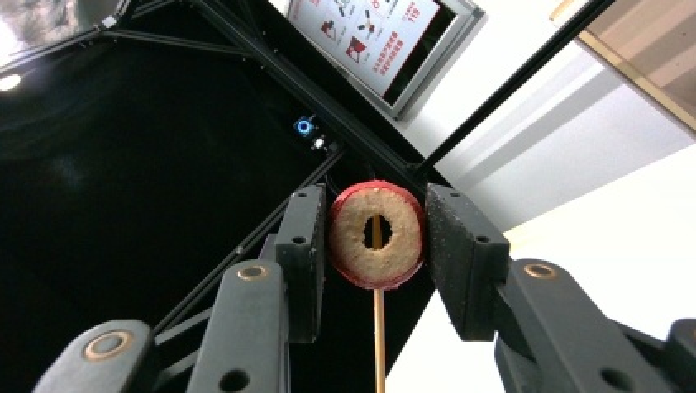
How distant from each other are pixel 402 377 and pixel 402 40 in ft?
4.673

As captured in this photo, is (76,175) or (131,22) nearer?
(76,175)

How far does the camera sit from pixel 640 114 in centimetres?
124.2

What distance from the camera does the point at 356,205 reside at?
0.341 ft

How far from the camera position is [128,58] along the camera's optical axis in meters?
1.476

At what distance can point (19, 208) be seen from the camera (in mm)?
1183

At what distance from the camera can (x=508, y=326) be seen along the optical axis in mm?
67

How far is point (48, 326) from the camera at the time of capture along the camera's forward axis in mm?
1122

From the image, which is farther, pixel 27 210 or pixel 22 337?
pixel 27 210

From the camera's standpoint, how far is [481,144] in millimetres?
1699

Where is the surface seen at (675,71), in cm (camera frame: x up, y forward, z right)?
(40.1, 114.7, 105.2)

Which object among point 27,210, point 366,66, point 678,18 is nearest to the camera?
point 678,18

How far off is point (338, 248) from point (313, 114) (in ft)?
5.487

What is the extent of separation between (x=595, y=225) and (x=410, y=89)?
4.632ft

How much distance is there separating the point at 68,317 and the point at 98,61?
38.44 inches

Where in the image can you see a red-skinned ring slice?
(354, 238)

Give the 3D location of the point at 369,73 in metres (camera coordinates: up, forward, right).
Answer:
(0.612, 1.780, 0.107)

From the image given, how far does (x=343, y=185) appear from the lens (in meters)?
1.684
